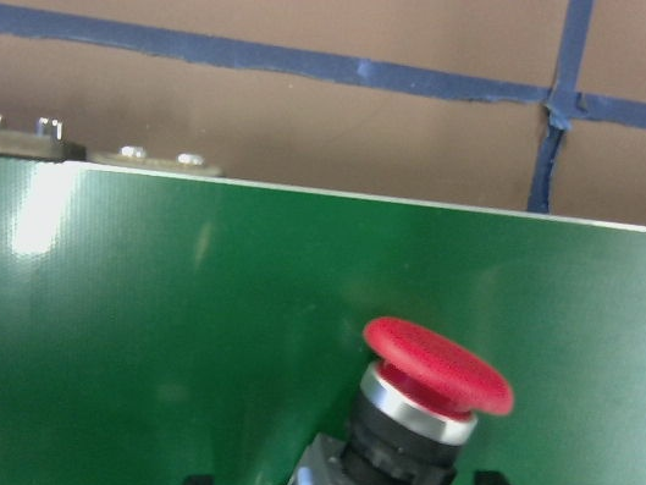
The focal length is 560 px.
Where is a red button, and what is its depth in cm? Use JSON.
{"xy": [432, 371], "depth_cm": 15.3}
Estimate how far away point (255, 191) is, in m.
0.158
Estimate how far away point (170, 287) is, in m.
0.162
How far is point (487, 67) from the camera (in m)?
0.225
